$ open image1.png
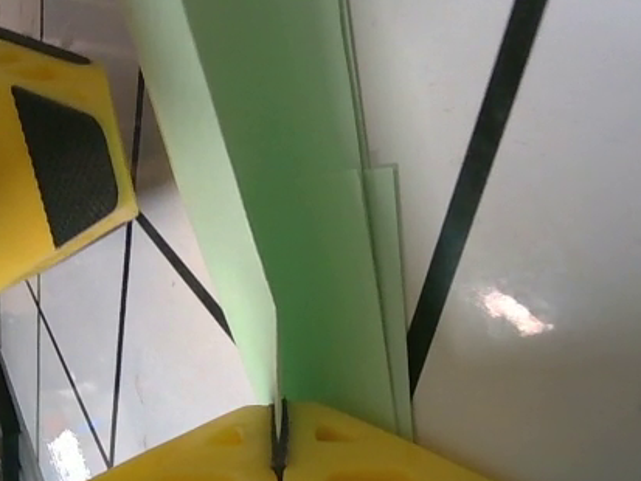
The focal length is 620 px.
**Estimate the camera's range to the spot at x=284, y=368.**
0.091m

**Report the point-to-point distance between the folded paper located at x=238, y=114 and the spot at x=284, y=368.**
0.038m

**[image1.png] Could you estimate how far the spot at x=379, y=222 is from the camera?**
0.082m

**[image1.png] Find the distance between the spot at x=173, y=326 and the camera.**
0.148m

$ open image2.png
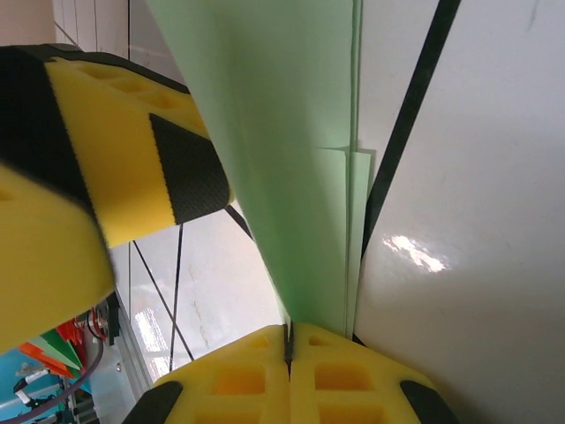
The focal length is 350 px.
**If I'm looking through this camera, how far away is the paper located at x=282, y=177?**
0.089m

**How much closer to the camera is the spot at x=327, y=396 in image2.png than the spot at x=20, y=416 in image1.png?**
0.288m

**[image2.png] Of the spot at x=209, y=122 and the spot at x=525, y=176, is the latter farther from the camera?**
No

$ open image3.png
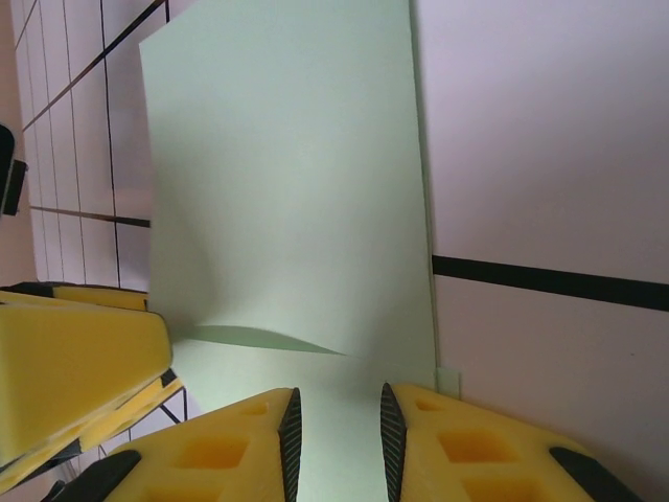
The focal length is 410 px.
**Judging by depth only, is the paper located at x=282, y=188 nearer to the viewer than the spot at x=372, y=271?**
No

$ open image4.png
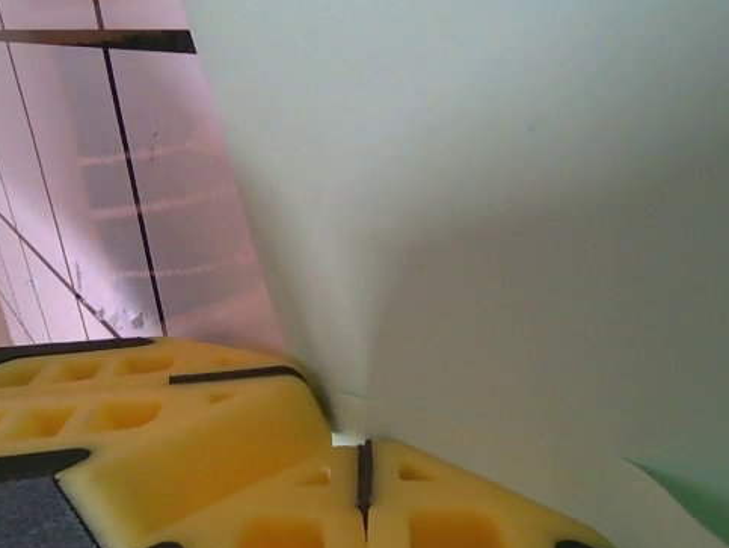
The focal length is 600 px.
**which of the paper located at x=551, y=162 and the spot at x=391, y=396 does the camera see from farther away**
The spot at x=391, y=396

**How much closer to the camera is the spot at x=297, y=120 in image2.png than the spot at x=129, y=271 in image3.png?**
0.165m

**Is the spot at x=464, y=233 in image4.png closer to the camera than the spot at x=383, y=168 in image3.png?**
Yes

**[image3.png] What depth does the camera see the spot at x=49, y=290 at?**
0.146m

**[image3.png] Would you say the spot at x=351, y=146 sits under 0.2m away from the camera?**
Yes

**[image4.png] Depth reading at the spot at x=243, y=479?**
0.089m

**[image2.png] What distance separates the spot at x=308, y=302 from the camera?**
0.091m

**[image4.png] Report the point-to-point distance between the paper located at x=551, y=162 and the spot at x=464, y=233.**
0.014m

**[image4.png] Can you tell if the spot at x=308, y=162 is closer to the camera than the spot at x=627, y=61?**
No

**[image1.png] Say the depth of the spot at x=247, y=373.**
0.121m

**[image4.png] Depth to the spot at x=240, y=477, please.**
0.088m

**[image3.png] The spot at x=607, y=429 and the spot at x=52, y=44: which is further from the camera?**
The spot at x=52, y=44

